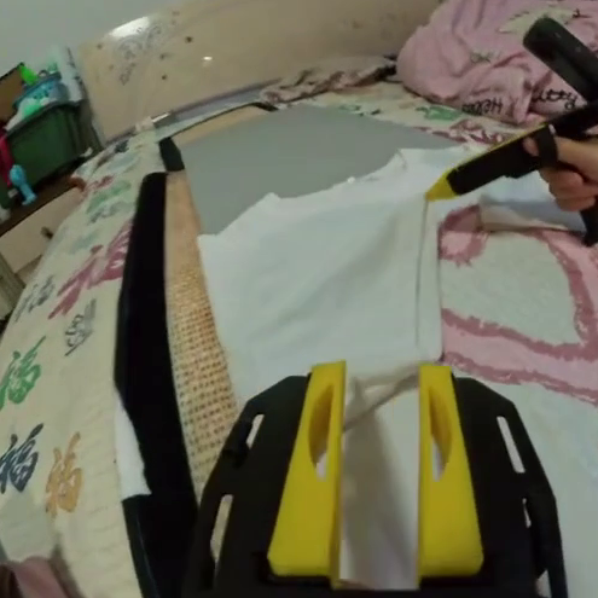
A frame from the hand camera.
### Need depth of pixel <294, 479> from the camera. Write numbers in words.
Seventy-four millimetres

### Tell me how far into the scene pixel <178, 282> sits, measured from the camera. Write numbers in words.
Three hundred seventy-seven millimetres

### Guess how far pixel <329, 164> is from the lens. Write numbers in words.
Five hundred forty-six millimetres

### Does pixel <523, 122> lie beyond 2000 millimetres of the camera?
No

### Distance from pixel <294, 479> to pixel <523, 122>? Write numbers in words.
Eight hundred fifty-six millimetres

